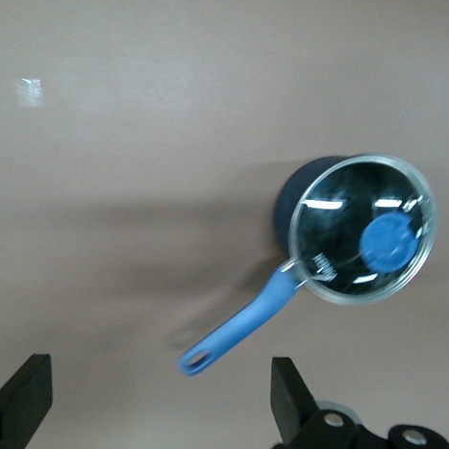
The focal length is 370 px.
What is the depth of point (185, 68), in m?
0.440
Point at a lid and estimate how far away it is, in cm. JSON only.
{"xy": [363, 220], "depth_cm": 40.0}
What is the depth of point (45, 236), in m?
0.468
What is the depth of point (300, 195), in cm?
40.9
